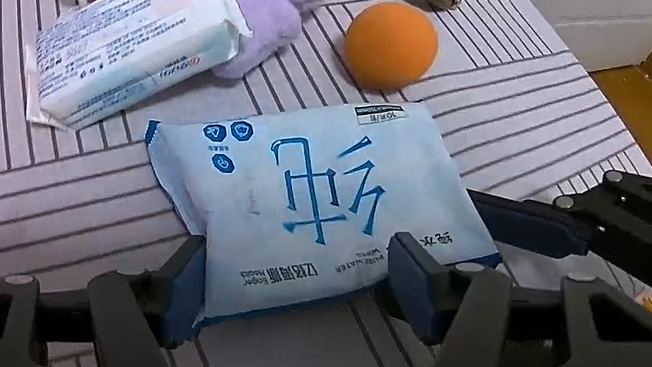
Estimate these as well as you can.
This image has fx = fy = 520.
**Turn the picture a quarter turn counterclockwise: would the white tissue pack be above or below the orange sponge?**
below

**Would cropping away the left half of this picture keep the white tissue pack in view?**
no

